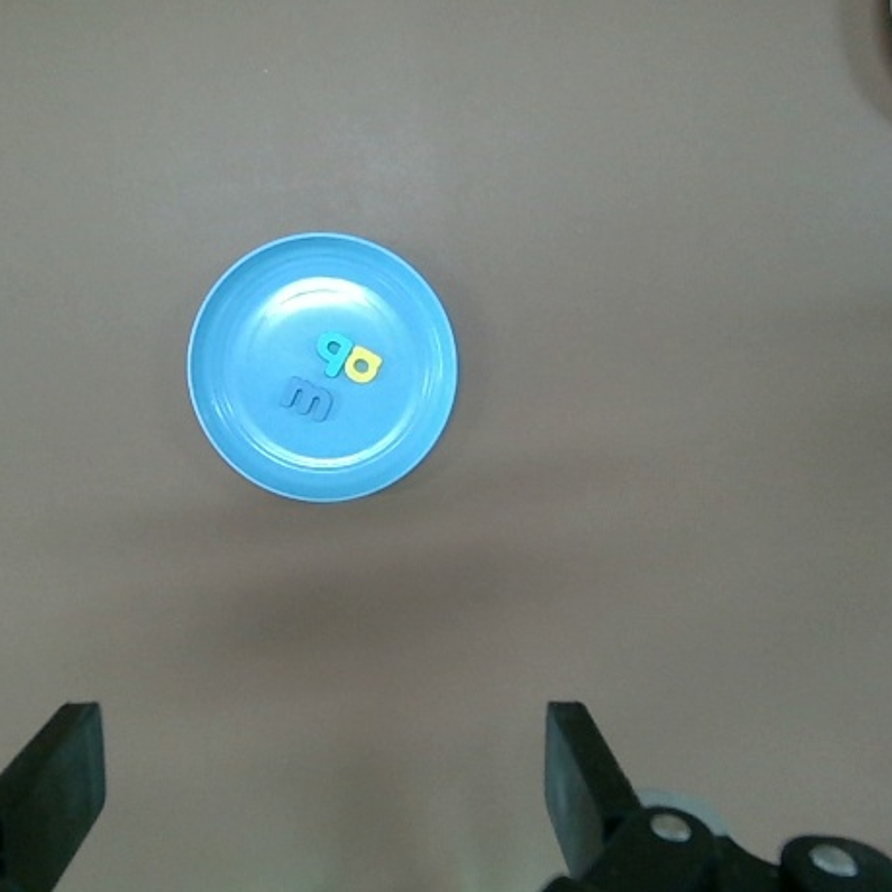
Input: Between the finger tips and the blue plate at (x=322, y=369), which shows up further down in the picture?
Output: the finger tips
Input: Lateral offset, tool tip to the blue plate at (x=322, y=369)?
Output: left by 2.9 cm
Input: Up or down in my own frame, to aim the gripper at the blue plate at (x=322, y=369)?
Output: up
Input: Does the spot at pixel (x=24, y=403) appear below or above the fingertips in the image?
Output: above
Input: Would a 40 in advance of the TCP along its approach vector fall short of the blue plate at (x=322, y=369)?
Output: no
